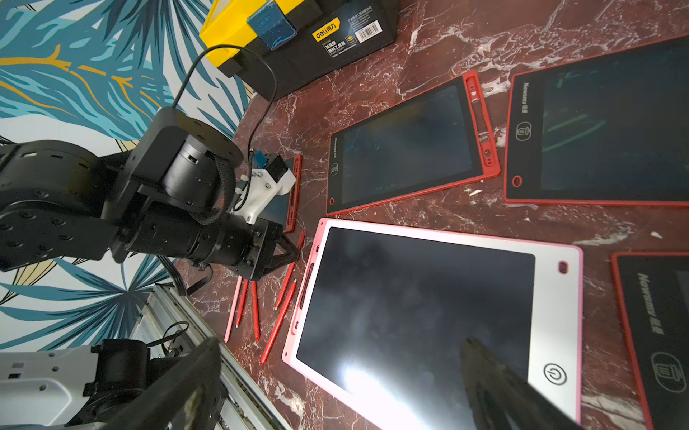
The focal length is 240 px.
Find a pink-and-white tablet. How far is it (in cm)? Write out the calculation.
Location: (403, 290)
Edge pixels: (292, 316), (580, 349)
Size in pixels = √((580 − 292)² + (349 − 316)²) = 290 px
True size ≈ 29.2 cm
Distance from the camera = focal length × true size / size in pixels = 240 × 29.2 / 290 = 24.2 cm
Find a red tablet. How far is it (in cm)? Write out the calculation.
Location: (422, 148)
Edge pixels: (329, 161), (489, 121)
Size in pixels = √((489 − 329)² + (161 − 121)²) = 165 px
True size ≈ 22.2 cm
Distance from the camera = focal length × true size / size in pixels = 240 × 22.2 / 165 = 32.3 cm
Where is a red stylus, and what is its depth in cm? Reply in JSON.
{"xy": [254, 297], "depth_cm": 39.2}
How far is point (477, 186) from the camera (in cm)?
25.9
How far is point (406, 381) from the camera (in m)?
0.233
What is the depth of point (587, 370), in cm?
17.5
